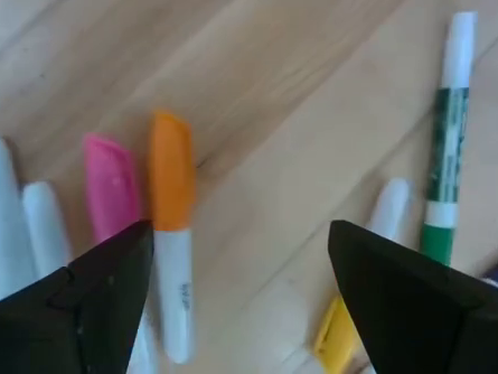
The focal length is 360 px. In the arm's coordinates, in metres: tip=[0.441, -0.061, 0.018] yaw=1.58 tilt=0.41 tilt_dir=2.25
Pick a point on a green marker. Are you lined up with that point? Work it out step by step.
Green marker: pixel (451, 97)
Spot straight below the gripper: (219, 222)
Gap right in the image ≈ 0.097 m
Gap up in the image ≈ 0.046 m
Image right, in the arm's axes = (cos(yaw), sin(yaw)) = (cos(1.58), sin(1.58)) = (-0.009, 1.000)
Image up, in the arm's axes = (-sin(yaw), cos(yaw)) = (-1.000, -0.009)
Move = gap right · image right + gap up · image up = 0.097 · (-0.009, 1.000) + 0.046 · (-1.000, -0.009) = (-0.047, 0.097) m
New position = tip + move = (0.441, -0.061) + (-0.047, 0.097) = (0.394, 0.036) m
Length of the move = √((-0.047)² + 0.097²) = 0.108 m
Lined up (within 0.02 m)? 0.108 ≥ 0.02, so no
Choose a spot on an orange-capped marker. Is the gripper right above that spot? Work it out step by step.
Orange-capped marker: pixel (170, 145)
Spot straight below the gripper: (219, 222)
Gap right in the image ≈ -0.020 m
Gap up in the image ≈ 0.028 m
Image right, in the arm's axes = (cos(yaw), sin(yaw)) = (cos(1.58), sin(1.58)) = (-0.009, 1.000)
Image up, in the arm's axes = (-sin(yaw), cos(yaw)) = (-1.000, -0.009)
Move = gap right · image right + gap up · image up = -0.020 · (-0.009, 1.000) + 0.028 · (-1.000, -0.009) = (-0.028, -0.020) m
New position = tip + move = (0.441, -0.061) + (-0.028, -0.020) = (0.413, -0.081) m
Length of the move = √((-0.028)² + (-0.020)²) = 0.034 m
Lined up (within 0.02 m)? 0.034 ≥ 0.02, so no
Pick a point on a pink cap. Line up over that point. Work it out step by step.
Pink cap: pixel (113, 195)
Spot straight below the gripper: (219, 222)
Gap right in the image ≈ -0.037 m
Gap up in the image ≈ 0.013 m
Image right, in the arm's axes = (cos(yaw), sin(yaw)) = (cos(1.58), sin(1.58)) = (-0.009, 1.000)
Image up, in the arm's axes = (-sin(yaw), cos(yaw)) = (-1.000, -0.009)
Move = gap right · image right + gap up · image up = -0.037 · (-0.009, 1.000) + 0.013 · (-1.000, -0.009) = (-0.013, -0.037) m
New position = tip + move = (0.441, -0.061) + (-0.013, -0.037) = (0.428, -0.098) m
Length of the move = √((-0.013)² + (-0.037)²) = 0.039 m
Already lined up (within 0.02 m)? 0.039 ≥ 0.02, so no
